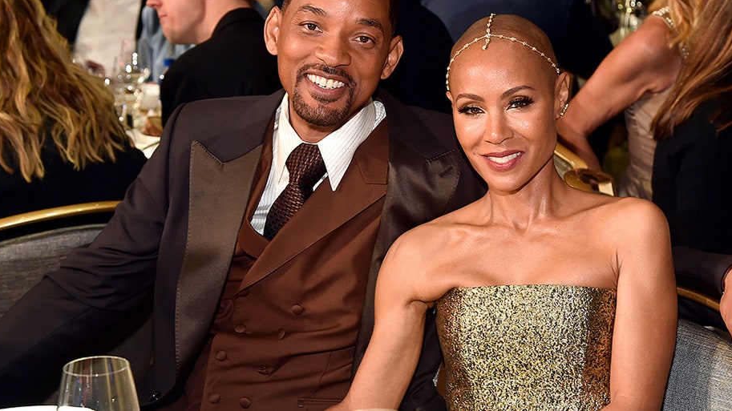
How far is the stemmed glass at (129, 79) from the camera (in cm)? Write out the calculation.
Endpoints: (130, 42), (121, 123)
True size ~ 34.1 cm
Size in the image = sqrt((130 - 121)**2 + (123 - 42)**2) = 81 px
Focal length ~ 990 px
Depth = focal length * true size / size in the image = 990 * 34.1 / 81 = 416.8 cm
